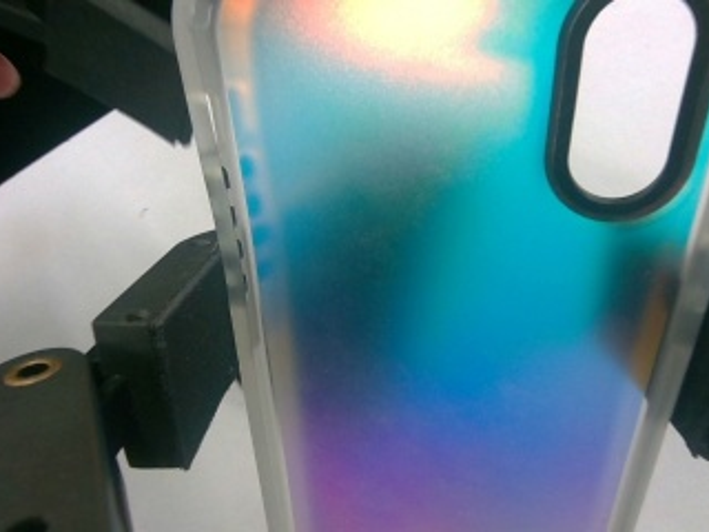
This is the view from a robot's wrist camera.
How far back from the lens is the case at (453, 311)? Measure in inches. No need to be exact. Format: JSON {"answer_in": 3}
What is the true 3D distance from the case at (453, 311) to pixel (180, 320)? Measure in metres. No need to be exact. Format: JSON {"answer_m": 0.04}
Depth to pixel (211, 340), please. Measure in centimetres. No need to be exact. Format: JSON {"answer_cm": 8}
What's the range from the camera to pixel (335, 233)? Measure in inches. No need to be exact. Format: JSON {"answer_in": 3}
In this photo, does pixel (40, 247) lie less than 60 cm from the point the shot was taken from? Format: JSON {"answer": true}
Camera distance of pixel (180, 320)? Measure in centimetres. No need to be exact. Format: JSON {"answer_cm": 7}
